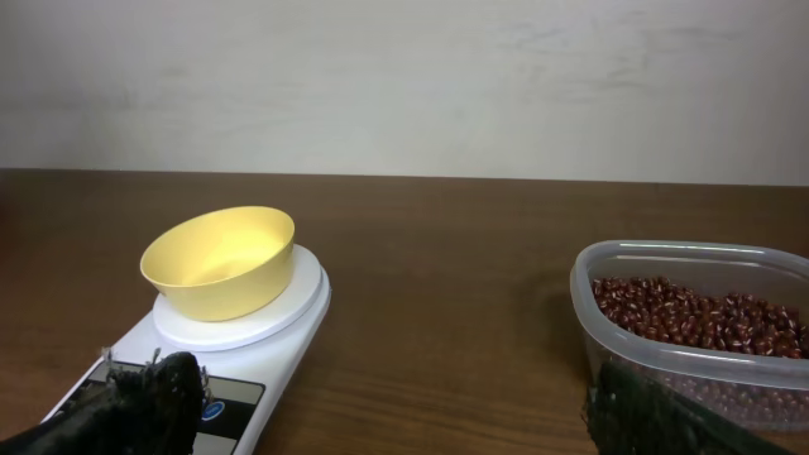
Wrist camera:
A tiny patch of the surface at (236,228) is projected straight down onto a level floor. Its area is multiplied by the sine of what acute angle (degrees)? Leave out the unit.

14

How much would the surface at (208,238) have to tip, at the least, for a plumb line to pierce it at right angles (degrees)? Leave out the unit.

75

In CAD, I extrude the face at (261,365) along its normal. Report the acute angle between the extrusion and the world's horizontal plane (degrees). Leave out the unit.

86

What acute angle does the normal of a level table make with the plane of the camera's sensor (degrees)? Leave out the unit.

30

